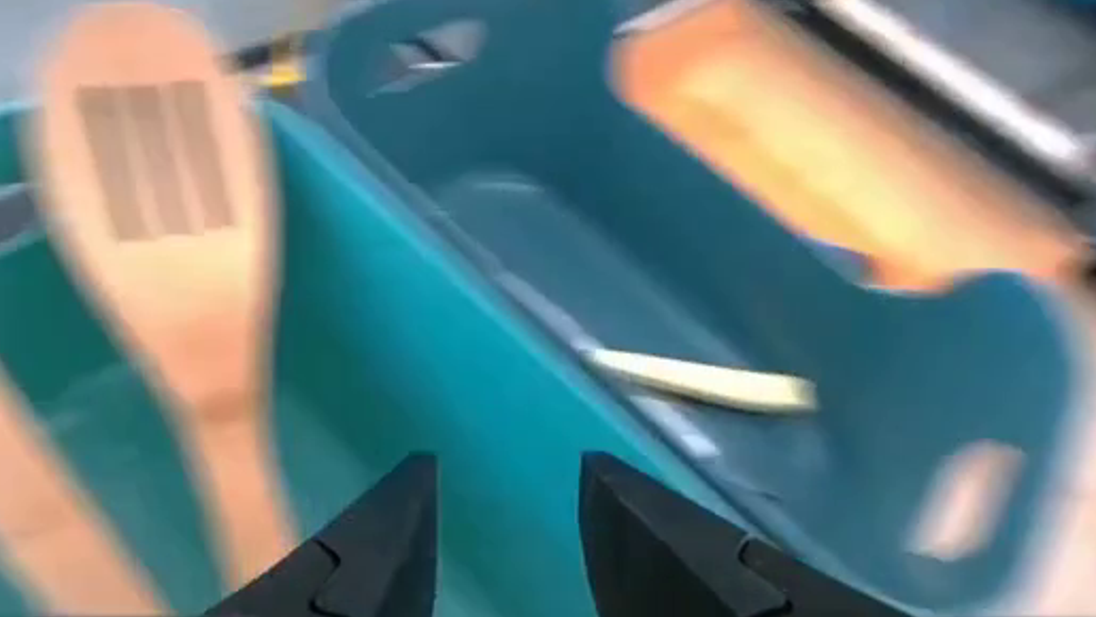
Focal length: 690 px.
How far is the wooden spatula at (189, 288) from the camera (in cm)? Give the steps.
Physical span ≈ 4.8 cm
Endpoints: (102, 314), (277, 263)
Span in the image = √((277 − 102)² + (314 − 263)²) = 182 px
Distance = focal length × physical span / span in the image = 690 × 4.8 / 182 = 18.2 cm
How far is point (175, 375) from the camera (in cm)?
18.2
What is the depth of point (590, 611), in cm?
22.0
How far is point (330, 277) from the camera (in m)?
0.224
